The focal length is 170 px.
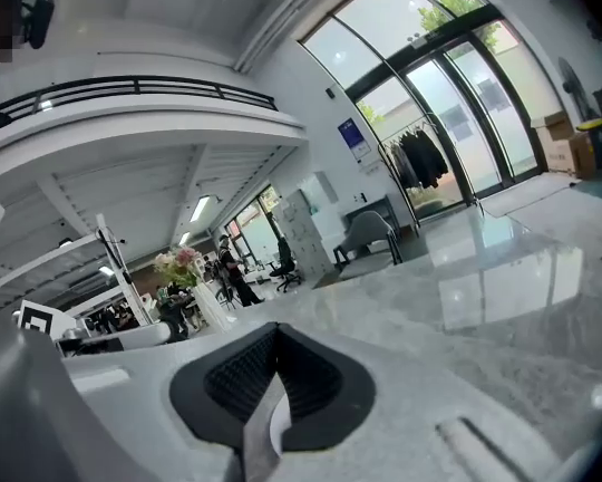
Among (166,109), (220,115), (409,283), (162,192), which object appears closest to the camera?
(409,283)

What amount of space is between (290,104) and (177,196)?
3.02 meters

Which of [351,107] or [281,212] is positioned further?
[281,212]

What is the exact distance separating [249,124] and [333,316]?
8.334 ft

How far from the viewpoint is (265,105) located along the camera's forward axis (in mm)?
2872

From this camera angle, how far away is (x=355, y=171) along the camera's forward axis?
2847 millimetres

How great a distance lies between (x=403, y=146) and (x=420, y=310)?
2.69 m

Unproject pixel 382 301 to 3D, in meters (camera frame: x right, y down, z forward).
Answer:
(0.195, 0.141, 0.371)

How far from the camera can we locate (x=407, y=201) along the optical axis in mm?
2605

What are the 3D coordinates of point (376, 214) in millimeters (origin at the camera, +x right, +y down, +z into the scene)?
(661, -228, 1430)

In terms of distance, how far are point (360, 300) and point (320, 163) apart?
318.8 cm

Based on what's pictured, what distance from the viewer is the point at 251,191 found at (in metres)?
4.41

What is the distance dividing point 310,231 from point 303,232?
0.17 m

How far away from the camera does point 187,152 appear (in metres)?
1.95

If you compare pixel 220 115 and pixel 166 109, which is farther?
pixel 220 115

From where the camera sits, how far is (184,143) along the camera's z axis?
147.3 cm

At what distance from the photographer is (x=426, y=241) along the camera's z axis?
2180 millimetres

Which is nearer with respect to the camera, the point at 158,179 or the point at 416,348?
the point at 416,348

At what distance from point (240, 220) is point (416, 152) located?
4.63 metres

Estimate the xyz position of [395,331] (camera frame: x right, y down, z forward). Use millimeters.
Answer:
(175, 163, 270)

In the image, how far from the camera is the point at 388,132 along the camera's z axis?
248.0cm

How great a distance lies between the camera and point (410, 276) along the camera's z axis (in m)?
0.41

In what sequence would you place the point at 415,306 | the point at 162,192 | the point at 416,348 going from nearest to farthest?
the point at 416,348, the point at 415,306, the point at 162,192
